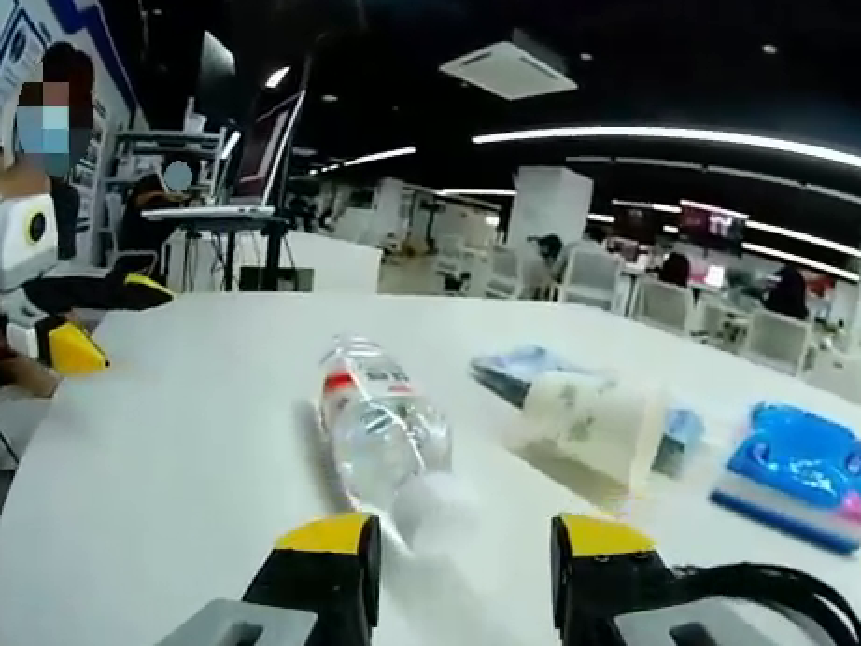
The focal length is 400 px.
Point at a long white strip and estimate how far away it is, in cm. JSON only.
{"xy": [744, 139], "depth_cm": 274.6}
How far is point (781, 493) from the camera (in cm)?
18.4
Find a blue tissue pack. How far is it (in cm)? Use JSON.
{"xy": [781, 458], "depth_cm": 19.3}
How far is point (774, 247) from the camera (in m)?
3.661
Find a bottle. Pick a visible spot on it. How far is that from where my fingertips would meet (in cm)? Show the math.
Where the fingertips would meet: pixel (491, 506), depth ≈ 12.8 cm
Bottle: pixel (387, 434), depth ≈ 17.3 cm
Forward = object depth − fingertip depth = 17.3 − 12.8 = 4.5 cm
Right of the fingertips ≈ -4.3 cm
Down from the fingertips ≈ -1.5 cm
Straight-line distance = √(forward² + right² + down²) = √(4.5² + (-4.3)² + (-1.5)²) = 6.4 cm
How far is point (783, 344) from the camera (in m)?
1.758
